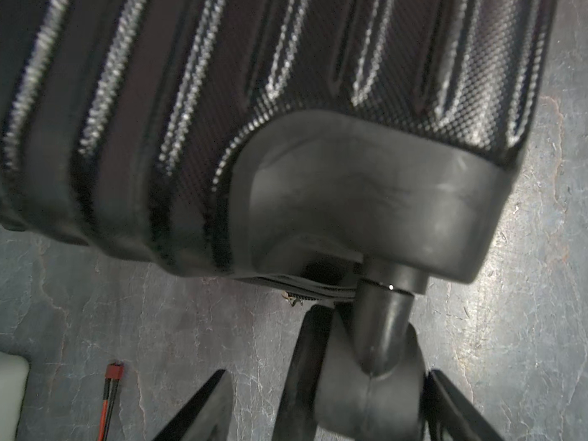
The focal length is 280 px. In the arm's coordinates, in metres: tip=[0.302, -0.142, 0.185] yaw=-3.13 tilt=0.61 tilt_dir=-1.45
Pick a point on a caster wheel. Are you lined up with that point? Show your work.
Caster wheel: pixel (369, 401)
Spot straight below the gripper: (325, 388)
Offset right in the image ≈ 0.013 m
Offset up in the image ≈ 0.004 m
Image right, in the arm's axes = (cos(yaw), sin(yaw)) = (cos(-3.13), sin(-3.13)) = (-1.000, -0.012)
Image up, in the arm's axes = (-sin(yaw), cos(yaw)) = (0.012, -1.000)
Move = offset right × image right + offset up × image up = 0.013 × (-1.000, -0.012) + 0.004 × (0.012, -1.000) = (-0.013, -0.004) m
Goal = tip + move = (0.302, -0.142) + (-0.013, -0.004) = (0.289, -0.146) m
Length of the move = √((-0.013)² + (-0.004)²) = 0.014 m
Lined up (within 0.02 m)? 0.014 < 0.02, so yes
